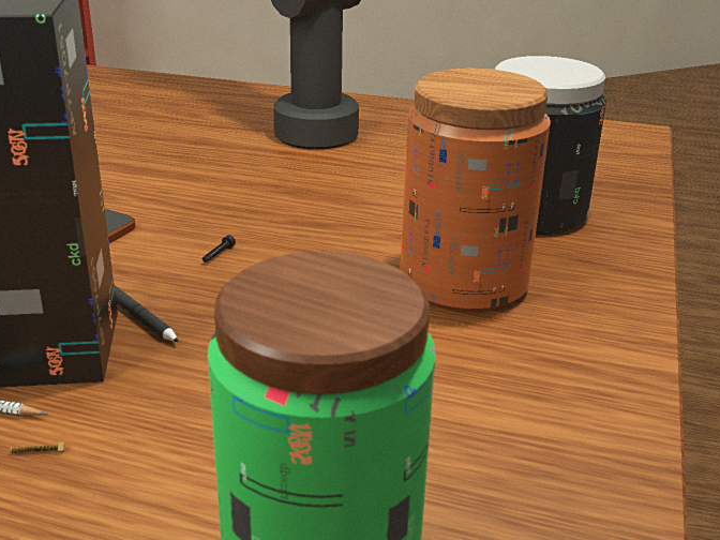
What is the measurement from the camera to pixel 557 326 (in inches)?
22.68

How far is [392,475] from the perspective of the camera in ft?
0.99

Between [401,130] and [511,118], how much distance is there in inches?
14.83

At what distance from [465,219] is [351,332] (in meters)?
0.28

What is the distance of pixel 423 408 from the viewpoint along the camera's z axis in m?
0.30

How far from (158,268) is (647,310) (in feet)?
1.11

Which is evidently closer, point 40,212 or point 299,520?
point 299,520

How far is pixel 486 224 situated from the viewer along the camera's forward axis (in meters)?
0.55

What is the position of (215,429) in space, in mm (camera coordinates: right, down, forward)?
(-51, 56, 312)

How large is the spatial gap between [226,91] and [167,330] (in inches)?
20.11

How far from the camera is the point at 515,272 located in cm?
58.0

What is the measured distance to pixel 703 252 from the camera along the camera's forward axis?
2563mm

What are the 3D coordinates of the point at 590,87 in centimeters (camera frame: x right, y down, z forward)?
(16.5, -13.1, 64.3)

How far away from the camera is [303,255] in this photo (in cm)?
33.2

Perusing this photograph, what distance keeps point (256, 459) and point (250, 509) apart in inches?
0.98

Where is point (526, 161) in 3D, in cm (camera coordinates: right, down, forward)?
(10.1, -6.6, 54.1)

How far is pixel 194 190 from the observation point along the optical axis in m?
0.75

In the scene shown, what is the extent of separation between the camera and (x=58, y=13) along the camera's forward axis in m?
0.42

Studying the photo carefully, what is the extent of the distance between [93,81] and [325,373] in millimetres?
839
